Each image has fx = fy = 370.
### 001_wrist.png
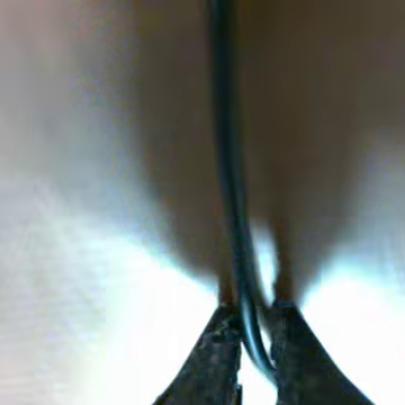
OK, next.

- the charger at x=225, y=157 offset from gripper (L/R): Left: 0.4 cm
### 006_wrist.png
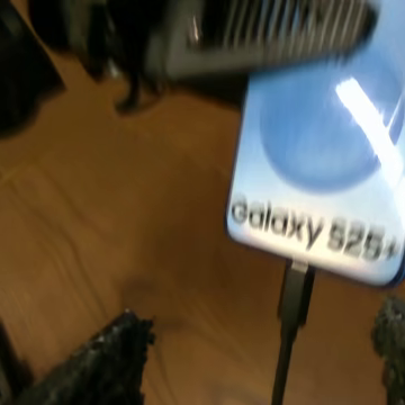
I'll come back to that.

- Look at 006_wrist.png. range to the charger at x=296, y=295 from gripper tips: 5.3 cm
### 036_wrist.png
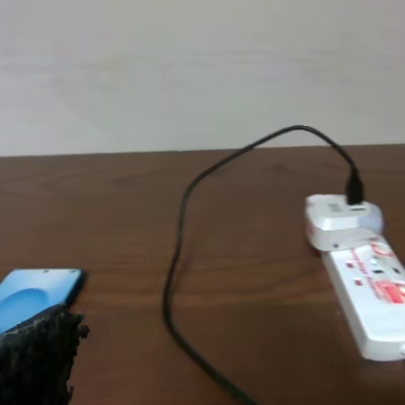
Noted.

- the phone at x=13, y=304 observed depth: 31.9 cm
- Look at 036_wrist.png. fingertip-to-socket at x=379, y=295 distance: 23.2 cm
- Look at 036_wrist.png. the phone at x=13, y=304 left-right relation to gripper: Left
